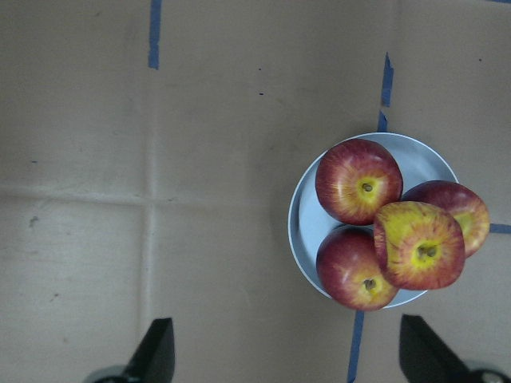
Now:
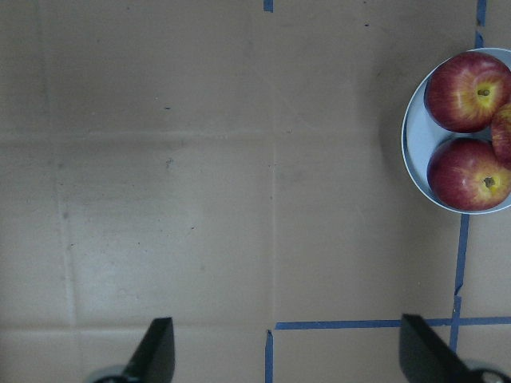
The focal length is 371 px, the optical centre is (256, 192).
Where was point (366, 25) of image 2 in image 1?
[261, 94]
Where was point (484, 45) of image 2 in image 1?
[388, 127]
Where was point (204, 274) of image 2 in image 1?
[66, 347]
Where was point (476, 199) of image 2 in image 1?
[355, 301]
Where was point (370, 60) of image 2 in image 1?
[263, 131]
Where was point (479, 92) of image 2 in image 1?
[363, 186]
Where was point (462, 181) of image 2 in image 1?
[341, 280]
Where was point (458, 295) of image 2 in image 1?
out of view
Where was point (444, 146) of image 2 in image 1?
[333, 234]
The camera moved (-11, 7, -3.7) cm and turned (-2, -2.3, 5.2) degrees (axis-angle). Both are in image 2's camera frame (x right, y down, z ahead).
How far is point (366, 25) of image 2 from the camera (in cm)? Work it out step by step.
Same point in image 1: (261, 94)
Lens distortion: small
Without the rotation = (261, 94) rotated by (2, 2.3, -5.2) degrees = (266, 79)
Parallax in x = 266 - 366 = -100 px
Pixels from centre = 266 - 256 = 10 px
Depth = (focal length * move right - pixels from centre * move ahead) / parallax = (371 * (-11) - 10 * (-3.7)) / (-100) = (-4081 - (-37)) / (-100) = -4044 / (-100) = 40.4 cm
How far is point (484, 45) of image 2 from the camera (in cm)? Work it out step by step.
Same point in image 1: (388, 127)
Lens distortion: small
Without the rotation = (388, 127) rotated by (2, 2.3, -5.2) degrees = (399, 100)
Parallax in x = 399 - 484 = -85 px
Pixels from centre = 399 - 256 = 143 px
Depth = (focal length * move right - pixels from centre * move ahead) / parallax = (371 * (-11) - 143 * (-3.7)) / (-85) = (-4081 - (-529.1)) / (-85) = -3551.9 / (-85) = 41.8 cm
